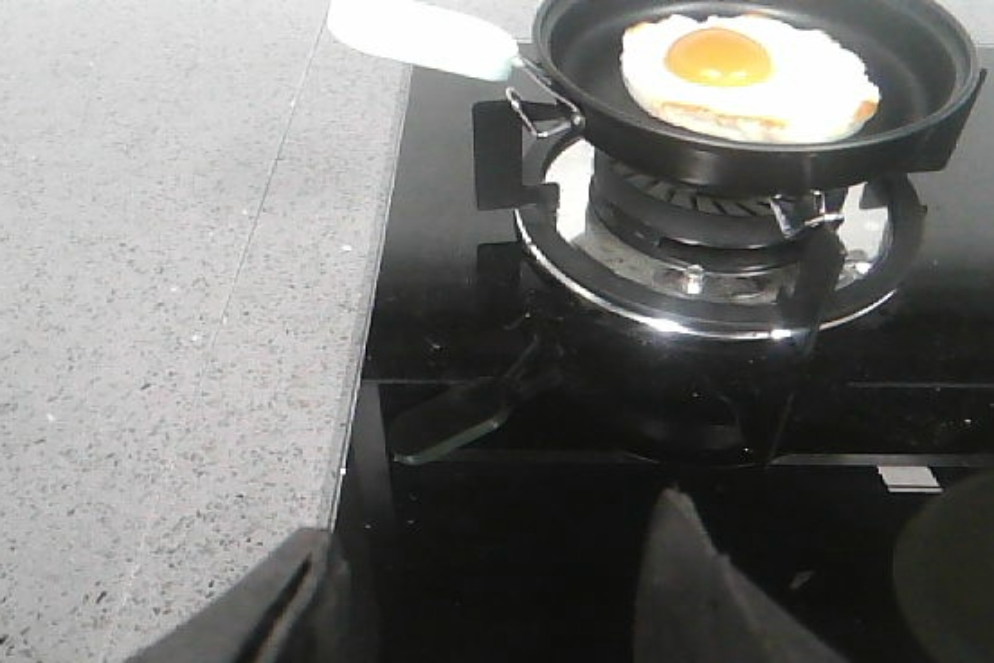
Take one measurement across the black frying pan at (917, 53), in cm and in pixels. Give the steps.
Actual size ~ 13.9 cm
Edge pixels: (568, 97), (973, 97)
Apparent size = 973 - 568 = 405 px
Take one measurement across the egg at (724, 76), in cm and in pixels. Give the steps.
Actual size ~ 9.5 cm
Edge pixels: (621, 72), (871, 83)
Apparent size = sqrt((871 - 621)**2 + (83 - 72)**2) = 250 px
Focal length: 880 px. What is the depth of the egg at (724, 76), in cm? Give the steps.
Depth = focal length * actual size / apparent size = 880 * 9.5 / 250 = 33.4 cm
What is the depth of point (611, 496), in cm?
29.5
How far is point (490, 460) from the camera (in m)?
0.306
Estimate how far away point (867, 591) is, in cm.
27.0
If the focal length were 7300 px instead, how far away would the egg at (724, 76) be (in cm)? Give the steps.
Depth = focal length * actual size / apparent size = 7300 * 9.5 / 250 = 277.4 cm
